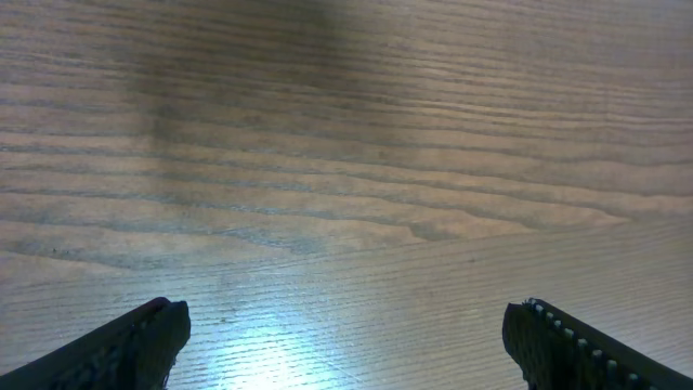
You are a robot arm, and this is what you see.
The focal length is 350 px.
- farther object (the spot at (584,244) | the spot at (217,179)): the spot at (584,244)
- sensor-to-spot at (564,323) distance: 7.6 centimetres
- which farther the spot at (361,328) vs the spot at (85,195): the spot at (361,328)
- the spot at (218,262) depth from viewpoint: 19.5 centimetres
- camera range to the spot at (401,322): 23.2 centimetres
